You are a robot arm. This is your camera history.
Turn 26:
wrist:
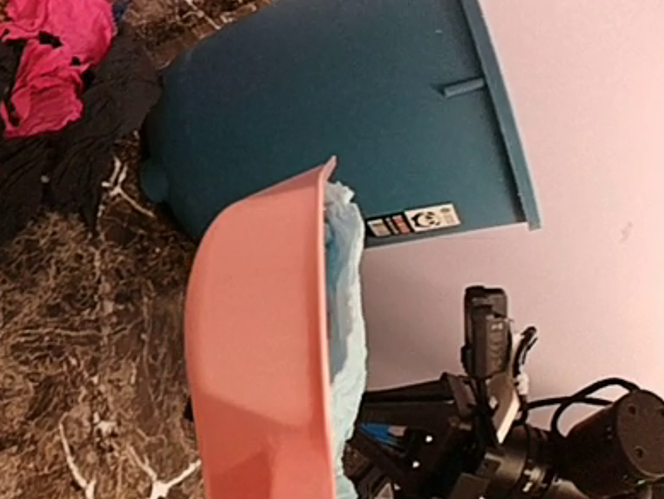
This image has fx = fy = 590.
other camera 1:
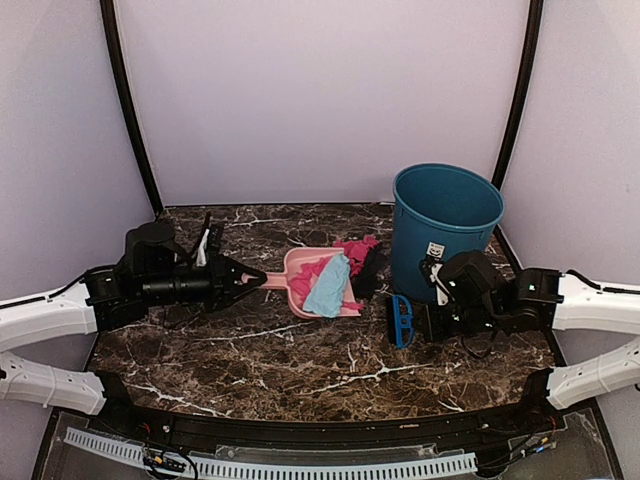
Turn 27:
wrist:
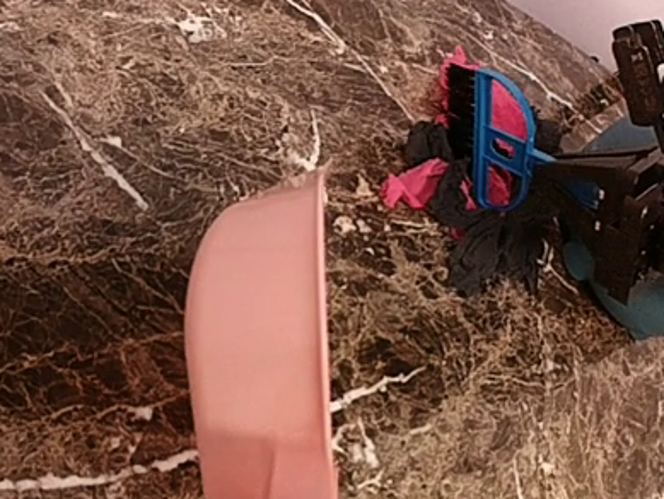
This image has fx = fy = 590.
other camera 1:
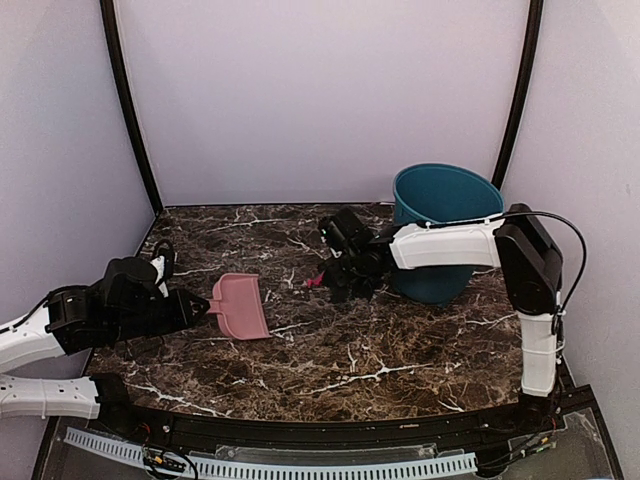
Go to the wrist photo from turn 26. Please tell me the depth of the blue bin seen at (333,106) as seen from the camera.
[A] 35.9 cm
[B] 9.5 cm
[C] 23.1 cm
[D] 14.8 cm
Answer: A
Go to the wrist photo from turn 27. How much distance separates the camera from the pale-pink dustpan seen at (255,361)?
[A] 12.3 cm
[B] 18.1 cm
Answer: A
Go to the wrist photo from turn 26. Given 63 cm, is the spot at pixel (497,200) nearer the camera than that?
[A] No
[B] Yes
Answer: B
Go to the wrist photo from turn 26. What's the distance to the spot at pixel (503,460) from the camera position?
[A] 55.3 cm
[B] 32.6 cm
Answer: B
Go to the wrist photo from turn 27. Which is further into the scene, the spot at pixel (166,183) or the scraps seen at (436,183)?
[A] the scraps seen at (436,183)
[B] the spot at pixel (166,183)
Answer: A
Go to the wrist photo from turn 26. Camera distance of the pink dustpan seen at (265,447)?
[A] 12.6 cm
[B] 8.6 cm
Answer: A
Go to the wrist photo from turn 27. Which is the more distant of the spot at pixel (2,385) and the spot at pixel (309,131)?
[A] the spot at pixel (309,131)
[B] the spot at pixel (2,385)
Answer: A
